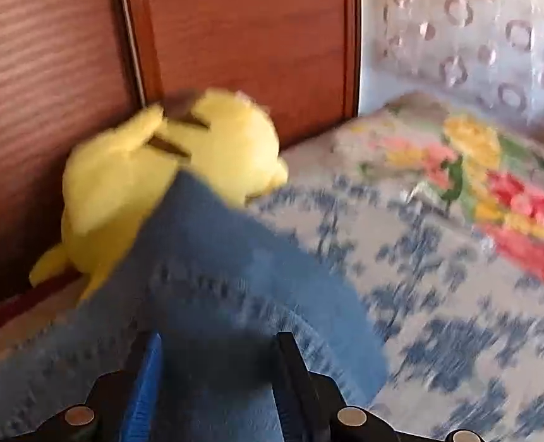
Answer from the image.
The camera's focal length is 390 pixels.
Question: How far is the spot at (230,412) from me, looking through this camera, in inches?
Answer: Roughly 4.7 inches

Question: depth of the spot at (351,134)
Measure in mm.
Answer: Roughly 963 millimetres

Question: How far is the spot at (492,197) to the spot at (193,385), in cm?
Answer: Roughly 84.6 centimetres

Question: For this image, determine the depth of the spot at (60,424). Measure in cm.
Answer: Roughly 6.6 centimetres

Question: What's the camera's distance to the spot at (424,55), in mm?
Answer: Roughly 1677 millimetres

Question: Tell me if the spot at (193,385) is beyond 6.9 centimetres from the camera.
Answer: Yes

